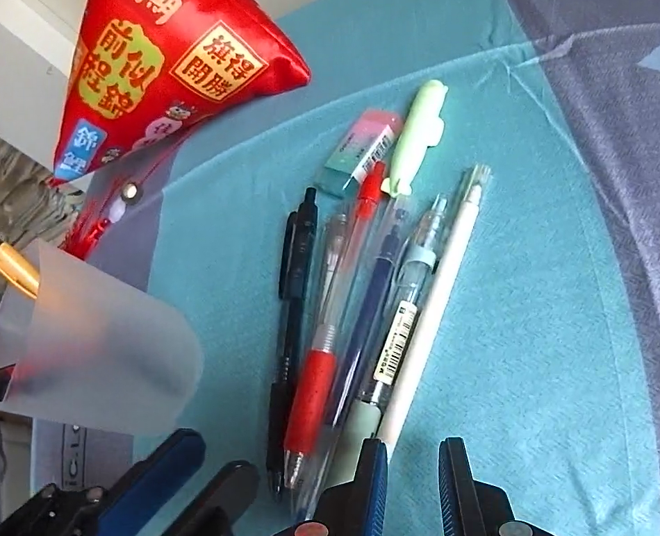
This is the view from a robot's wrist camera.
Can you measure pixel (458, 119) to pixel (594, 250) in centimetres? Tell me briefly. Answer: Roughly 9.0 cm.
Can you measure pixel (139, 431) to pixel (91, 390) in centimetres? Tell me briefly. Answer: Roughly 5.2 cm.
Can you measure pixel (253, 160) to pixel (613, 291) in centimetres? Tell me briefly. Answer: Roughly 20.3 cm.
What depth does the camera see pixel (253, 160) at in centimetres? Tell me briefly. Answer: Maybe 25.0 cm.
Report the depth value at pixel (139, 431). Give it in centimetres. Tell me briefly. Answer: Maybe 19.6 cm.
